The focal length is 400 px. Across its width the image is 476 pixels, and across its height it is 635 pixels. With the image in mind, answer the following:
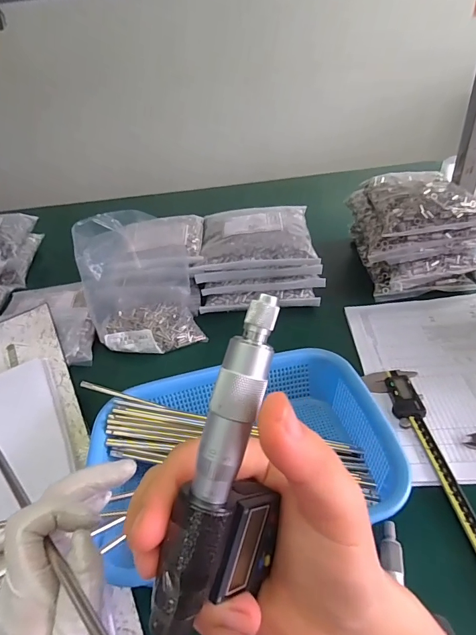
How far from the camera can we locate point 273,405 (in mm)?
126

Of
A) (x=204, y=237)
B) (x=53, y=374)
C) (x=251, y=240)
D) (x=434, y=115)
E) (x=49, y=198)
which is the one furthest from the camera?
(x=49, y=198)

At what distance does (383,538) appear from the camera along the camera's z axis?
0.358 meters

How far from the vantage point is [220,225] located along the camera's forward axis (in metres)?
0.677

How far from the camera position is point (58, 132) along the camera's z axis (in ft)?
5.462

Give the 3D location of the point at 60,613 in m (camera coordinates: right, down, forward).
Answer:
(-0.088, 0.147, 0.196)

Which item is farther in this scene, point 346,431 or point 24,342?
point 24,342

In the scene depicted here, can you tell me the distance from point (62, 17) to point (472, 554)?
6.198 feet

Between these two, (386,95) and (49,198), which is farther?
(49,198)

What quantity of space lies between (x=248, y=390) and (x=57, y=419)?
436 millimetres

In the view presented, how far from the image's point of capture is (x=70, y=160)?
174.8 centimetres

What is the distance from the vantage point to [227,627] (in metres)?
0.148

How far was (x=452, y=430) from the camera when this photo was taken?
0.444 metres

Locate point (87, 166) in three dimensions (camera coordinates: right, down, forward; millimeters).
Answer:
(-684, -684, 1798)

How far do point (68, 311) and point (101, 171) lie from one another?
1.417 metres

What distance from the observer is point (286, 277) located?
629 mm

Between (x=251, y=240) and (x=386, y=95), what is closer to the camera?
(x=251, y=240)

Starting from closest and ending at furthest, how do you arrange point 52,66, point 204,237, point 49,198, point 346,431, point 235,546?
1. point 235,546
2. point 346,431
3. point 204,237
4. point 52,66
5. point 49,198

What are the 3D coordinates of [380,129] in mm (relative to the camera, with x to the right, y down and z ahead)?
(406, -536, 1127)

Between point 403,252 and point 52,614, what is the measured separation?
567mm

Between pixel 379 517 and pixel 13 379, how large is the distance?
46.4cm

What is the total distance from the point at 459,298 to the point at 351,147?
2.424 feet

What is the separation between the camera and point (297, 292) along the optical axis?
64.3 cm
